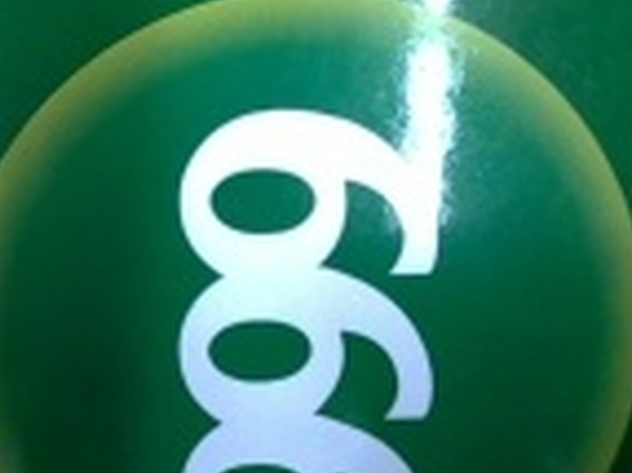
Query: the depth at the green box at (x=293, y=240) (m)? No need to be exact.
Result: 0.08
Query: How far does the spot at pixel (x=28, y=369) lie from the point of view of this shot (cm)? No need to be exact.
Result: 8
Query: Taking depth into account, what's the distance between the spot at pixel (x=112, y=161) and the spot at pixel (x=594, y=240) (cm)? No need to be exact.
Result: 4
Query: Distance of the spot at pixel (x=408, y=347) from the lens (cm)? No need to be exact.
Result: 8
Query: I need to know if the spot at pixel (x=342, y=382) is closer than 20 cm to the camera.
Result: yes
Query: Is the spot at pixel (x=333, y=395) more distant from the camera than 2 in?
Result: yes
